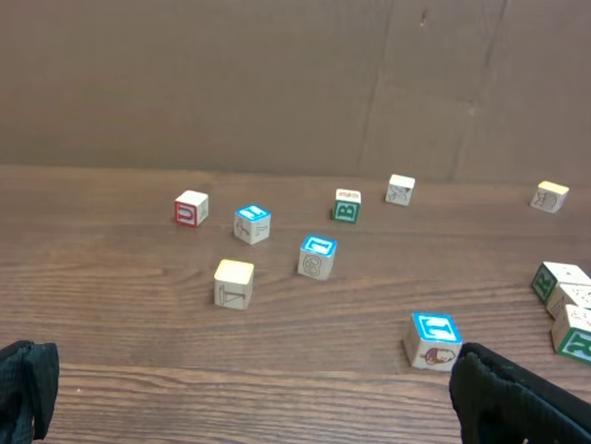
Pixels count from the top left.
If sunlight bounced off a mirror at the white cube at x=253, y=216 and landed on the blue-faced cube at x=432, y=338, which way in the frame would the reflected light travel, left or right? right
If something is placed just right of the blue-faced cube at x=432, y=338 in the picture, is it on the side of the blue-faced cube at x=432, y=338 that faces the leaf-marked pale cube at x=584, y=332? yes
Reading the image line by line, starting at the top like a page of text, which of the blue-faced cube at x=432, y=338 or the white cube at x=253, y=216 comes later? the blue-faced cube
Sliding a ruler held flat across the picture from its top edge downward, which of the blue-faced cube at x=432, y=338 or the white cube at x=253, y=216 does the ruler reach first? the white cube
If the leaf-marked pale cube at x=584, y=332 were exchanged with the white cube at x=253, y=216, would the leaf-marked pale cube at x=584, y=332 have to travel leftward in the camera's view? yes
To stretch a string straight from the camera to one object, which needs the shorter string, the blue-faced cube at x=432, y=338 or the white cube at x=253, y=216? the blue-faced cube
